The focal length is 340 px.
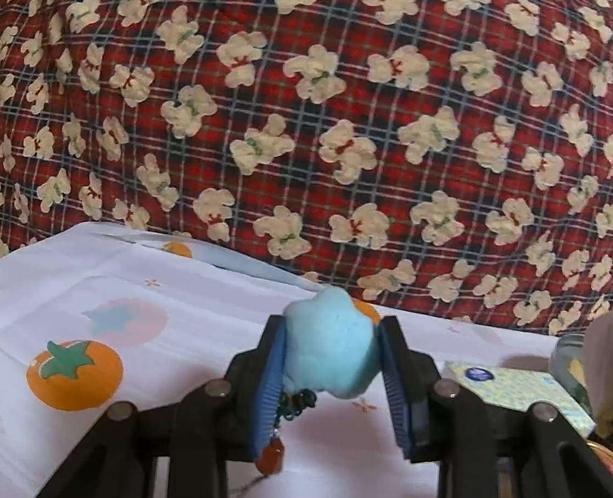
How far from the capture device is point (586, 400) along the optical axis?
19.5cm

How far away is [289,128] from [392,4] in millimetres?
211

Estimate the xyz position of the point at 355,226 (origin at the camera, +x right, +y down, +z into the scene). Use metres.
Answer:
(0.063, -0.029, 0.422)

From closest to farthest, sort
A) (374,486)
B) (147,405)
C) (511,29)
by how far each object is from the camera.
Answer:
1. (374,486)
2. (147,405)
3. (511,29)

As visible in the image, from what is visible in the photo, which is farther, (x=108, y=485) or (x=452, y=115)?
(x=452, y=115)

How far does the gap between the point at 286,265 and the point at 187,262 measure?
5.47 inches

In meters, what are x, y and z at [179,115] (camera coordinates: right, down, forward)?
(-0.167, -0.171, 0.384)

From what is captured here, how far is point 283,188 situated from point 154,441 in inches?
14.28

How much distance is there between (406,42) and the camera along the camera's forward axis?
1.108ft

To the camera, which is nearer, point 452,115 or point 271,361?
point 271,361

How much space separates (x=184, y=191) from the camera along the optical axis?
42.9cm

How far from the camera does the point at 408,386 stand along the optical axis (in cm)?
8.1

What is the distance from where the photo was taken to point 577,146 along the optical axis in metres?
0.36

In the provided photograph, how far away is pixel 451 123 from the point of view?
368 millimetres

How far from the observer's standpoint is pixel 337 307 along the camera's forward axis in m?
0.12

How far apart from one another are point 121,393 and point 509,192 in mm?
491

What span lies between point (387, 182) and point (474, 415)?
1.186 ft

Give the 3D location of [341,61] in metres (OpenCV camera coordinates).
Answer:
(0.039, -0.224, 0.353)

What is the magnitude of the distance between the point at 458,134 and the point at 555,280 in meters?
0.31

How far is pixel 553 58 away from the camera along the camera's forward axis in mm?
318

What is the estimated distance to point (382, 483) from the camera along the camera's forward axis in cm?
18.0

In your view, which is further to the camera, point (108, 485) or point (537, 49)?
point (537, 49)

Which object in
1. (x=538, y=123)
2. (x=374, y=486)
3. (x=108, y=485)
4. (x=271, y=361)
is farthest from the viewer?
(x=538, y=123)
